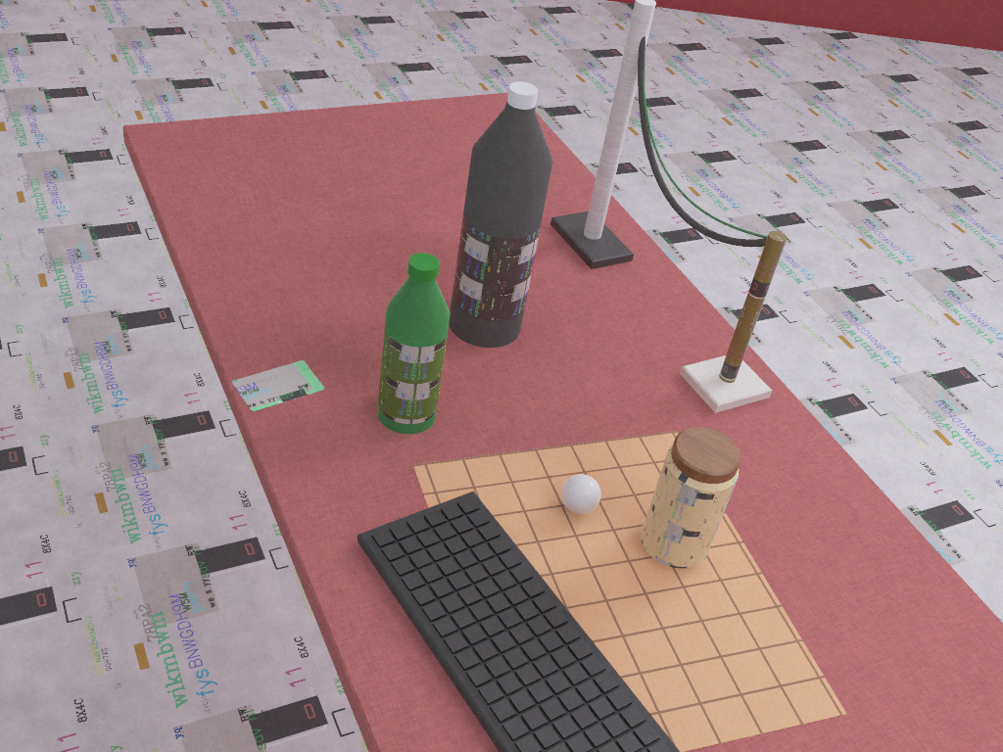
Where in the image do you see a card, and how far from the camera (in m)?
(277, 386), 1.218 m

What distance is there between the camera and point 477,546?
1.06m

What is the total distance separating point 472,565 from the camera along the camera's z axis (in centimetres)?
104.8

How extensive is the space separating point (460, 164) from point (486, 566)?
76.6 centimetres

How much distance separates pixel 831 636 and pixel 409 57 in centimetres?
265.8

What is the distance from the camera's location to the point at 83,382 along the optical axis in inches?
83.27

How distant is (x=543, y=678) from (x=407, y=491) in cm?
25.5

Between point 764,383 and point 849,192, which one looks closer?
point 764,383

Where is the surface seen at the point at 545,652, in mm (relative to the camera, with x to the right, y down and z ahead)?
(38, 243, 982)

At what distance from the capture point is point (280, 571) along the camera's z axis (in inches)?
72.61

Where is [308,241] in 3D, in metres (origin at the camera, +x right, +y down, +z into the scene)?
(-0.248, -0.172, 1.434)

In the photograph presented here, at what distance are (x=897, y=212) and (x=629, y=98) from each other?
192.2cm

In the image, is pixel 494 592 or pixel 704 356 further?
pixel 704 356

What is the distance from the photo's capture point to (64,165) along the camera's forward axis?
265.9 cm

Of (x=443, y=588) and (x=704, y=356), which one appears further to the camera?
(x=704, y=356)

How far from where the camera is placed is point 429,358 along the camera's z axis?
1.13m

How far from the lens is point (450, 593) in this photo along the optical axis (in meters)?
1.02

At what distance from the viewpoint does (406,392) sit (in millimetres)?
1152
